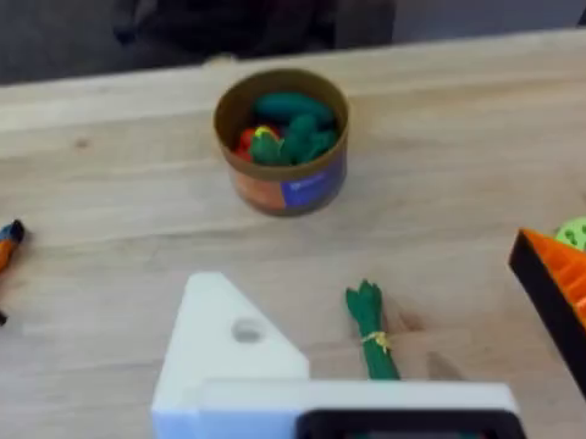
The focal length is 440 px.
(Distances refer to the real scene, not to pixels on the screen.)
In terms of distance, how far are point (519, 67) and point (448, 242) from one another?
0.302 meters

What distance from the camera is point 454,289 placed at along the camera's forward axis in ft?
1.454

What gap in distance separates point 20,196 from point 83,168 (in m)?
0.079

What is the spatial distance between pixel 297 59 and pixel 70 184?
34.9 cm

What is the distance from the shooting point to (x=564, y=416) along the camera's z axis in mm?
374

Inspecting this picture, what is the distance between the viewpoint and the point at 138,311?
456 mm

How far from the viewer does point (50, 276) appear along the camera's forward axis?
1.594ft

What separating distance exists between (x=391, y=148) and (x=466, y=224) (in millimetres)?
133

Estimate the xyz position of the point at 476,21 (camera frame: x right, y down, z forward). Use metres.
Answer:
(0.487, -0.525, 1.168)

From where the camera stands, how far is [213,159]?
0.556m

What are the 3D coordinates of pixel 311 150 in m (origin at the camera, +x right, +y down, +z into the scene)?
(0.019, -0.070, 0.451)

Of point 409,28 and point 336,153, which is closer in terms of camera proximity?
point 336,153

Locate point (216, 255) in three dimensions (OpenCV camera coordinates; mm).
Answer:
(-83, 39, 484)

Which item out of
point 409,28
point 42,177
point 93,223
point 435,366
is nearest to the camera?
point 435,366

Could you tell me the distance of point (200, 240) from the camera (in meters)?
0.496

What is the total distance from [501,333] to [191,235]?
0.335m

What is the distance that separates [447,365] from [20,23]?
2.470m

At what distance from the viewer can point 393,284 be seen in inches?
17.75

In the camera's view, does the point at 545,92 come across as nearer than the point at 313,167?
No

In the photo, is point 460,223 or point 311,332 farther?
point 460,223

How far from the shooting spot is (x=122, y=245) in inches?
19.68

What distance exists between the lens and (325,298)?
449 millimetres

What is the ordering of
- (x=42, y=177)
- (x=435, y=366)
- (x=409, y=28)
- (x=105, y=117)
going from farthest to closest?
(x=409, y=28), (x=105, y=117), (x=42, y=177), (x=435, y=366)
